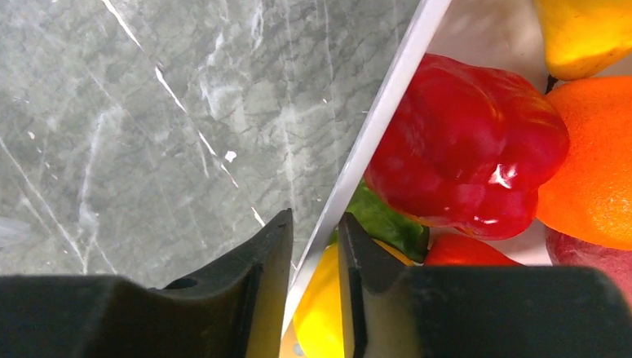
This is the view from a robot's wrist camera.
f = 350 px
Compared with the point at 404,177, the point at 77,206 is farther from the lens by 120 millimeters.
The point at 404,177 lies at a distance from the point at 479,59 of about 85 millimeters.
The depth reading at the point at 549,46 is 144 millimeters.
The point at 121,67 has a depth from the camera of 198 millimeters.
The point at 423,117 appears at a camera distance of 121 millimeters.
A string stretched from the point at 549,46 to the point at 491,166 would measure 77 millimeters.
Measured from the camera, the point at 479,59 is 170 millimeters away.
